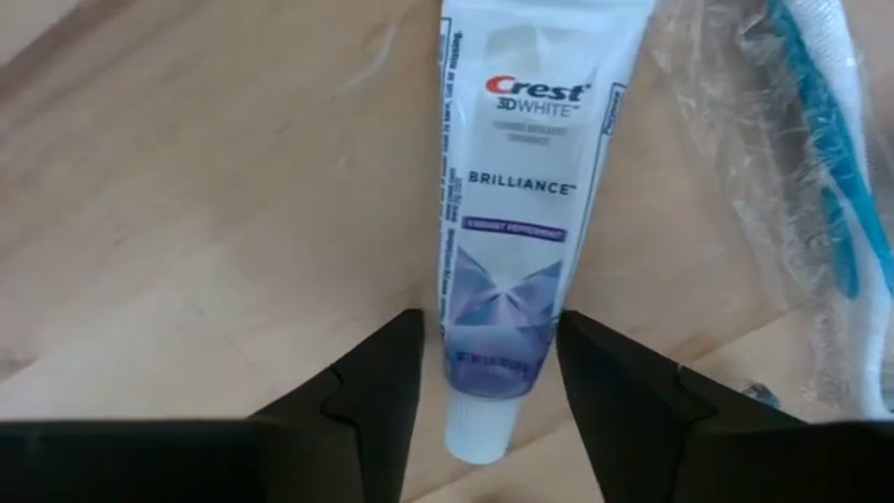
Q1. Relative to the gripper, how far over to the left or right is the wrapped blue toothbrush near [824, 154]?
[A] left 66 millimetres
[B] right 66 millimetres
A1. B

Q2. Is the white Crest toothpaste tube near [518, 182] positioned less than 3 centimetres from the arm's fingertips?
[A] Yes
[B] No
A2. B

